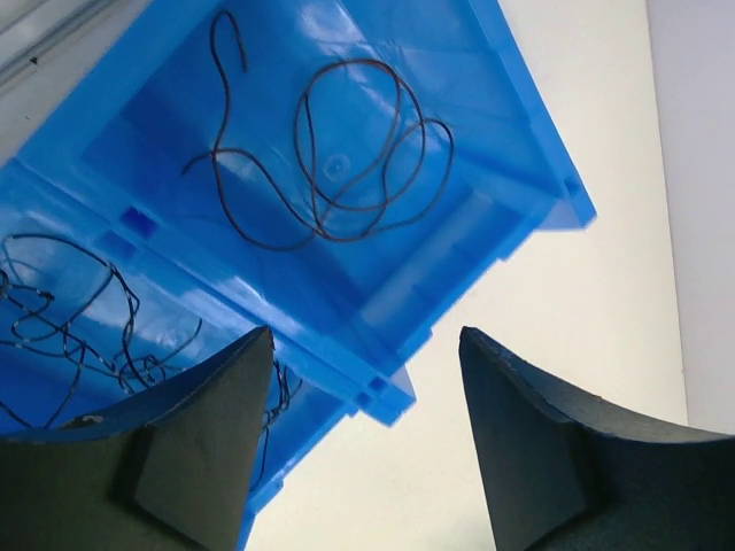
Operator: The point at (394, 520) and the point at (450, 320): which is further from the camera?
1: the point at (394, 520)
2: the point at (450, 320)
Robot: 1
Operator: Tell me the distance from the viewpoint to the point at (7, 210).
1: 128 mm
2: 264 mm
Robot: 1
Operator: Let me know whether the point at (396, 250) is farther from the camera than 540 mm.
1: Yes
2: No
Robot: 2
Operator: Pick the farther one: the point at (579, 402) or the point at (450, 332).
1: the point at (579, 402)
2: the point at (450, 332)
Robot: 2
